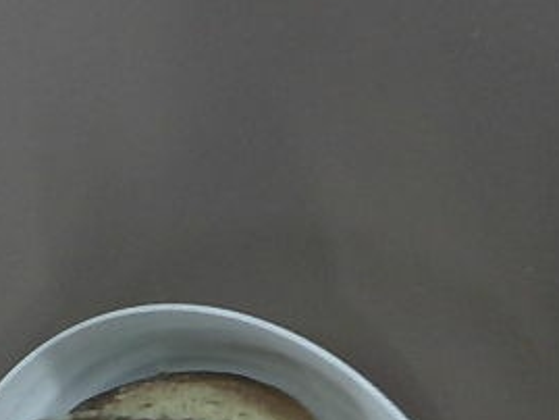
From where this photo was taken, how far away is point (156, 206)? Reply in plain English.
Estimated at 33.5 cm.

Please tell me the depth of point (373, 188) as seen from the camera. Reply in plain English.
Approximately 30.5 cm.

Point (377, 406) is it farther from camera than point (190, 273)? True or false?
False

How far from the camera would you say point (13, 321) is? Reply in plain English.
The camera is 35.8 cm from point (13, 321).

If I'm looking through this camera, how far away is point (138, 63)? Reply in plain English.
I'd say 33.9 cm.

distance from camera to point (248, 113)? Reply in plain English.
It's roughly 32.2 cm from the lens.

